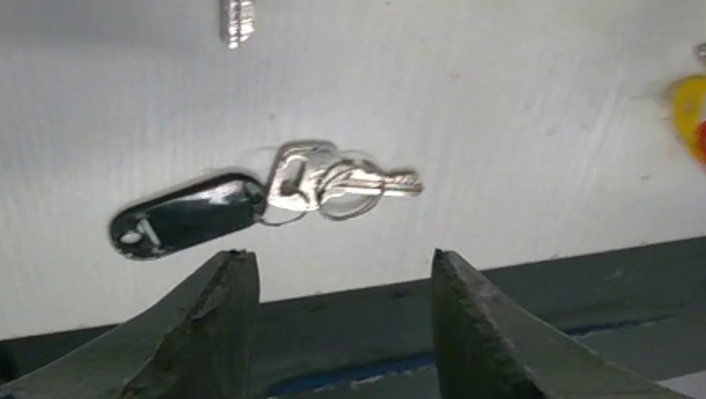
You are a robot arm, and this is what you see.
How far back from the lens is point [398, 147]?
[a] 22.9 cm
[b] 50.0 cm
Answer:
a
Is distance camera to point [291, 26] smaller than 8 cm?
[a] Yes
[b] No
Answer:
b
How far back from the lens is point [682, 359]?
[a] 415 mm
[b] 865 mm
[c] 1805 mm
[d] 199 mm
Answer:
a
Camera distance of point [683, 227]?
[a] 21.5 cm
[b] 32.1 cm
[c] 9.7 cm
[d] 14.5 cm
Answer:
b
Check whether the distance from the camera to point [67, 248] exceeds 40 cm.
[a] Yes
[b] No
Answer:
b
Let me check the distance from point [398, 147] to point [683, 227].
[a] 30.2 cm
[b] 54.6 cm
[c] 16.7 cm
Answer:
c
